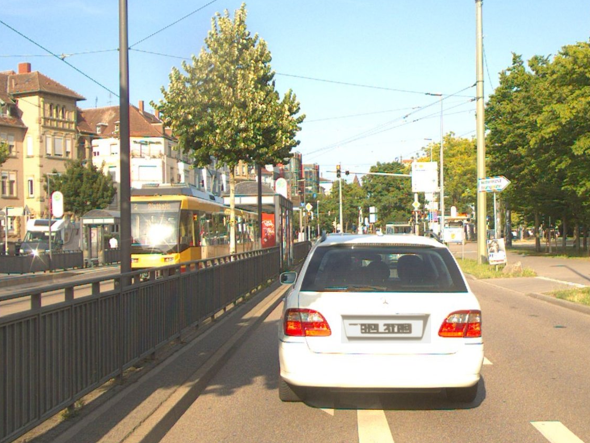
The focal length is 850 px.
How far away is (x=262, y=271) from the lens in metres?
21.6

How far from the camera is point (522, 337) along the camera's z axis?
12.2 metres

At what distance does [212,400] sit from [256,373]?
1631 millimetres

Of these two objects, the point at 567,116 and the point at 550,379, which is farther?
the point at 567,116

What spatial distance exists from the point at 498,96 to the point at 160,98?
119 ft

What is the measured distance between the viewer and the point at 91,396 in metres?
6.97

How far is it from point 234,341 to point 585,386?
460cm

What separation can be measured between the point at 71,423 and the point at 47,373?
58 centimetres

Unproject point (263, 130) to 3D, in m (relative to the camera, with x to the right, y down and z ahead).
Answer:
(-0.70, -1.97, 19.56)

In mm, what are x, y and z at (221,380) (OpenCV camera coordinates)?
(-756, 1564, 8828)

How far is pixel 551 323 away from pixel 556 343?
2.50m

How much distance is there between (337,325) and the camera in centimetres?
652

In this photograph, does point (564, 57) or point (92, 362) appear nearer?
point (92, 362)

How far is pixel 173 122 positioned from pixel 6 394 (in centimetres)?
1475

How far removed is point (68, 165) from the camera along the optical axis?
81.8 meters

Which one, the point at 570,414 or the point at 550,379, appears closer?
the point at 570,414

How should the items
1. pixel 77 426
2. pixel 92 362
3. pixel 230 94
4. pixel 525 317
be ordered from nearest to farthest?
pixel 77 426
pixel 92 362
pixel 525 317
pixel 230 94

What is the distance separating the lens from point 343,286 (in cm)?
660

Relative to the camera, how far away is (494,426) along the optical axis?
259 inches

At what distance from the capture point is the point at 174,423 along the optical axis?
6.78 meters

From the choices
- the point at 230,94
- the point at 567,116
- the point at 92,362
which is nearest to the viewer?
the point at 92,362

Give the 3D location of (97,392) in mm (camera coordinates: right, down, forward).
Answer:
(-1704, 1411, 7479)

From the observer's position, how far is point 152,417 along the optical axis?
6546 mm
